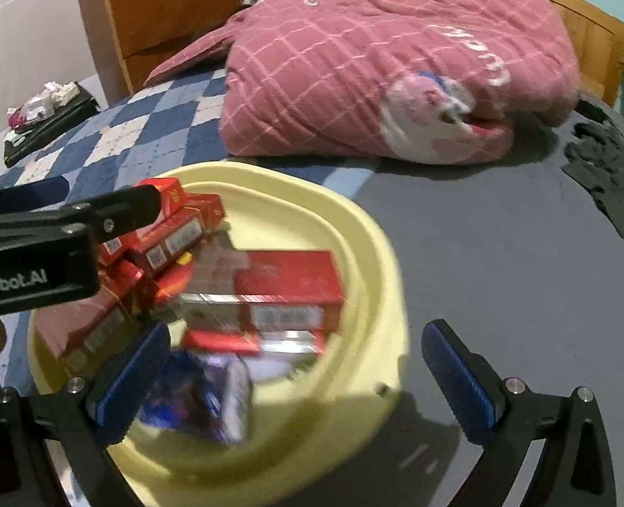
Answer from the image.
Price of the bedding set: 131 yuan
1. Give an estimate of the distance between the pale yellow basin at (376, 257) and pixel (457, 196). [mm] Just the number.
164
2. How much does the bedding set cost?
131 yuan
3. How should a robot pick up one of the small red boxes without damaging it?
Grip it gently by opposite sides so the box doesn't get crushed.
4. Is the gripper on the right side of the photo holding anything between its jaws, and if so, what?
Nothing visible
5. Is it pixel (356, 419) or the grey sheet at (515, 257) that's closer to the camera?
pixel (356, 419)
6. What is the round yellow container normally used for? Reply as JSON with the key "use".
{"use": "holding or carrying water or small items"}
